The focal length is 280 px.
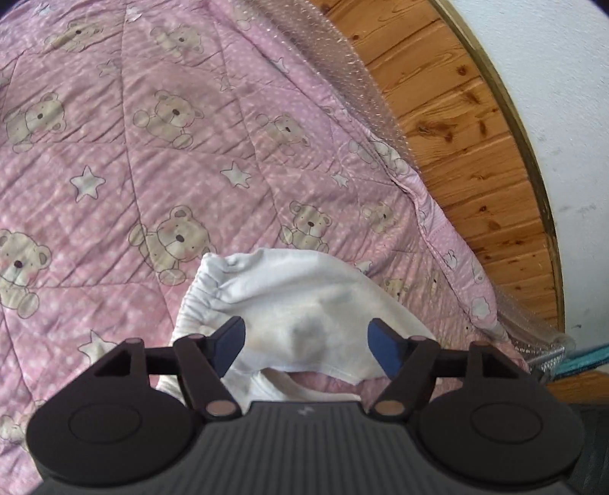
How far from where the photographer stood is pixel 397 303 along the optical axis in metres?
0.358

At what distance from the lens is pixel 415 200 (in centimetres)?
42.5

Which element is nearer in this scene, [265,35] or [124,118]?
[124,118]

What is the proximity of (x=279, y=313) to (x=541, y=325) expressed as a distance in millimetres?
780

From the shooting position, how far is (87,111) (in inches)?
6.34

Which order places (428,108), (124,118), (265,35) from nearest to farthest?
(124,118)
(265,35)
(428,108)

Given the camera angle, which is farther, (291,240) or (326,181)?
(326,181)

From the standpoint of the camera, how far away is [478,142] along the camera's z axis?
335mm

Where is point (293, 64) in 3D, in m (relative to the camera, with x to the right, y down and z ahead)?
(-0.017, -0.242, 0.294)

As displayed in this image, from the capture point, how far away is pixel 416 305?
1.296 ft

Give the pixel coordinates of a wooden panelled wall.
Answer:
(457, 133)

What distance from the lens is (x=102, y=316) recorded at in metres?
0.154

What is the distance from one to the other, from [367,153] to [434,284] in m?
0.242

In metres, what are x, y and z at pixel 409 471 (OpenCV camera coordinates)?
(0.019, 0.040, 0.040)

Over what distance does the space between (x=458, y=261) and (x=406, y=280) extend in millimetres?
153

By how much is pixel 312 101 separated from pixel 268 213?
0.579 ft

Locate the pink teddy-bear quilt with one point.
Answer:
(152,160)

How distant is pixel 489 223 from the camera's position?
1.447 ft

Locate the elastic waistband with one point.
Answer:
[198, 293]

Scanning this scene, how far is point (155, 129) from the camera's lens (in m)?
0.203
